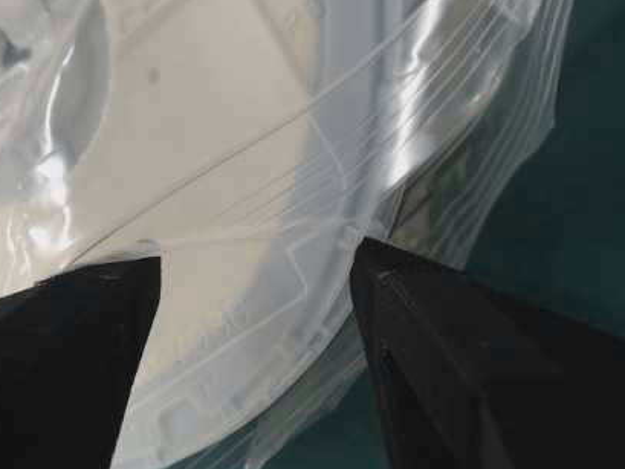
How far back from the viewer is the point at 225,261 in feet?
0.618

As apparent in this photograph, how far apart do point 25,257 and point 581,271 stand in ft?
0.369

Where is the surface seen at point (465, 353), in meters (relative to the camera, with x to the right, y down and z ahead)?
(0.014, 0.011, 0.095)

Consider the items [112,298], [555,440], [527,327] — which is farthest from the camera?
[112,298]

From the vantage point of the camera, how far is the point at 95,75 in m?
0.197

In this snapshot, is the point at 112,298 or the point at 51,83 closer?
the point at 112,298

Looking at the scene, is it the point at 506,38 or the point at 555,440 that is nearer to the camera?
the point at 555,440

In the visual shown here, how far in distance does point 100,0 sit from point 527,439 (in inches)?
5.65

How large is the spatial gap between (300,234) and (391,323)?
0.212ft

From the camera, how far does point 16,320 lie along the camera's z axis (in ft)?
0.362

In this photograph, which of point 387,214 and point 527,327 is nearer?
point 527,327

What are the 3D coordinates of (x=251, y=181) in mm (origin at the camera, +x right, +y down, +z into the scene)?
(-11, -10, 186)

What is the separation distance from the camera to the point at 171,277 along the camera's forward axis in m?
0.193

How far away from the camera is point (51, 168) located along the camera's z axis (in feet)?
0.664

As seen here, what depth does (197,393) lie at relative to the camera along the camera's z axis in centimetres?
19.1

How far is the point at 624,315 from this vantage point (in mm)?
161

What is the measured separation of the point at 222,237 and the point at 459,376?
0.340ft

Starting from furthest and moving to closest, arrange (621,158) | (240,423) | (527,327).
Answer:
1. (240,423)
2. (621,158)
3. (527,327)

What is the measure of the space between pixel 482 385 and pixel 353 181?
3.71 inches

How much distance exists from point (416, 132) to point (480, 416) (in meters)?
0.097

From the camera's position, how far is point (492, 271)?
0.170 meters

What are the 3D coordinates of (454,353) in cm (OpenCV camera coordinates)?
(1.3, 1.1, 9.6)

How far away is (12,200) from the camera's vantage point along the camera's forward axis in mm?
207
